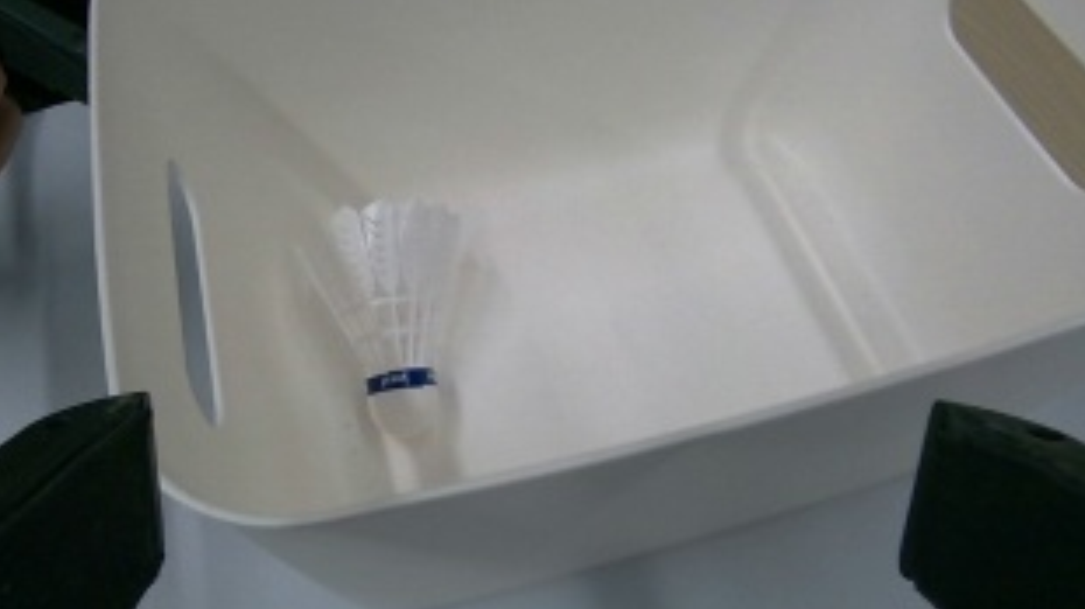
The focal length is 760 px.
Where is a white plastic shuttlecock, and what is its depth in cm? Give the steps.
Location: (379, 281)
Opposite edges: (383, 204), (383, 428)
Size in the image = 428 - 204 = 224 px
Physical size ≈ 8.5 cm
Depth = focal length · physical size / size in the image = 760 · 8.5 / 224 = 28.8 cm
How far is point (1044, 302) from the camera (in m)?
0.23
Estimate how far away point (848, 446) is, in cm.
17.7
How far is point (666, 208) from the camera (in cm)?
32.8
